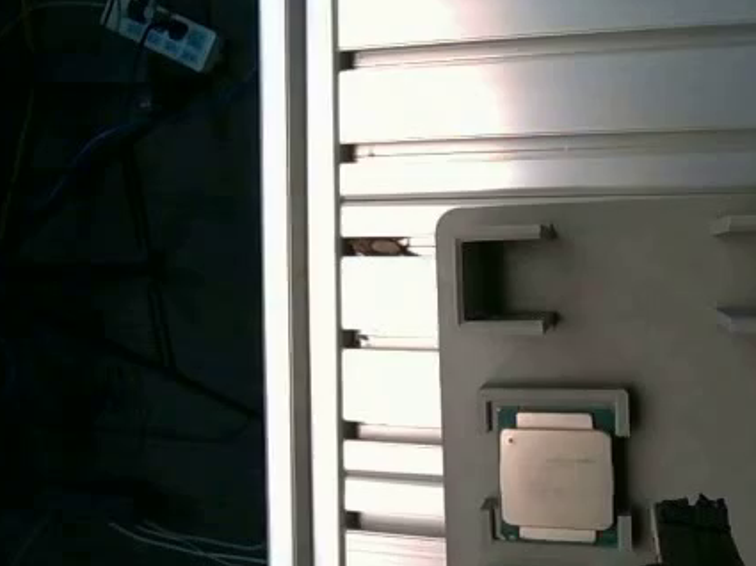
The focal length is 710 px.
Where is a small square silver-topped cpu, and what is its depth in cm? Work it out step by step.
Location: (557, 476)
Edges: (500, 478), (612, 478)
Apparent span = 612 − 500 = 112 px
Actual span ≈ 4.2 cm
Depth = focal length × actual span / apparent span = 710 × 4.2 / 112 = 26.6 cm
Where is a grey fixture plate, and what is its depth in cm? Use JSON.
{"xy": [632, 274], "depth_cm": 26.9}
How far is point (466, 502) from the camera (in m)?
0.28
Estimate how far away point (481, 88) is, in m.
0.28
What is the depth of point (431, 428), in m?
0.29
